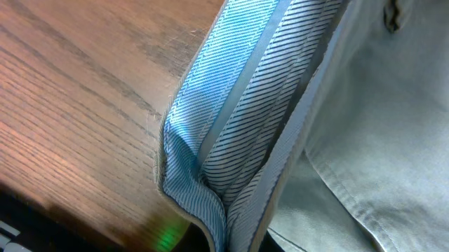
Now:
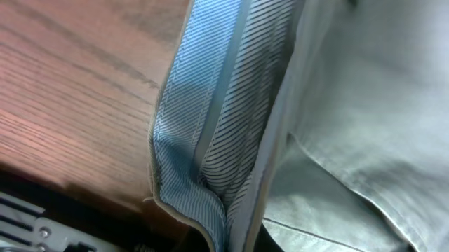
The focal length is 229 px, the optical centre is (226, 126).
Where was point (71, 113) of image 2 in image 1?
[69, 133]
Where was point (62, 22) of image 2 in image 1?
[77, 43]
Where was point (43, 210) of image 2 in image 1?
[17, 233]
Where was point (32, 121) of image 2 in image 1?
[26, 135]
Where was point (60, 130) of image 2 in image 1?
[54, 149]
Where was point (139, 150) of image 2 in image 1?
[134, 182]
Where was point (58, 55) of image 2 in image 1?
[67, 74]
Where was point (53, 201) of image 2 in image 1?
[31, 222]
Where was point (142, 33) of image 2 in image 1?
[157, 65]
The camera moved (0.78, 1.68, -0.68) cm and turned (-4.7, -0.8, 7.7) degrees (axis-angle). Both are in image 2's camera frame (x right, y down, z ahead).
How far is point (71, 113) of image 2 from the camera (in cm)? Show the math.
Match in image 1: (69, 133)
Lens distortion: small
With the camera's turn undone = (69, 133) rotated by (4.7, 0.8, -7.7) degrees = (75, 135)
Parallax in y = 135 - 113 = 22 px
Pixels from centre = 135 - 126 = 9 px
Depth = (focal length * move down - pixels from centre * move ahead) / parallax = (229 * 1.68 - 9 * (-0.68)) / 22 = (384.72 - (-6.12)) / 22 = 390.84 / 22 = 17.8 cm
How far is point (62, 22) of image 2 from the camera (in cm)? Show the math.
Match in image 1: (77, 43)
Lens distortion: small
With the camera's turn undone = (77, 43) rotated by (4.7, 0.8, -7.7) degrees = (66, 43)
Parallax in y = 43 - 22 = 21 px
Pixels from centre = 43 - 126 = -83 px
Depth = (focal length * move down - pixels from centre * move ahead) / parallax = (229 * 1.68 - (-83) * (-0.68)) / 21 = (384.72 - 56.44) / 21 = 328.28 / 21 = 15.6 cm
